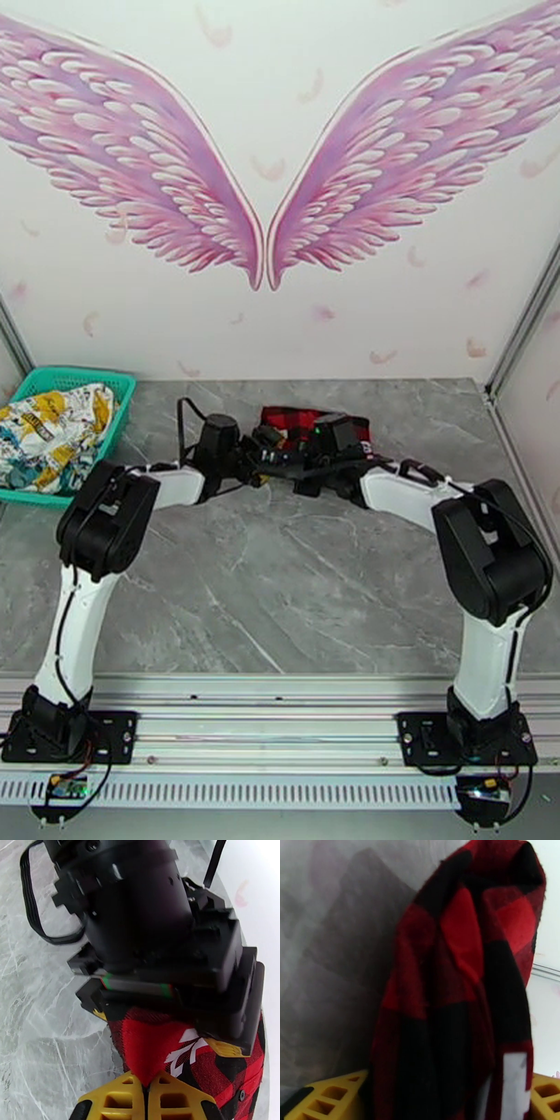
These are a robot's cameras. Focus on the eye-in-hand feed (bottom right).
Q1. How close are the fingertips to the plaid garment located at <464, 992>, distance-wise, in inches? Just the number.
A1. 2.1

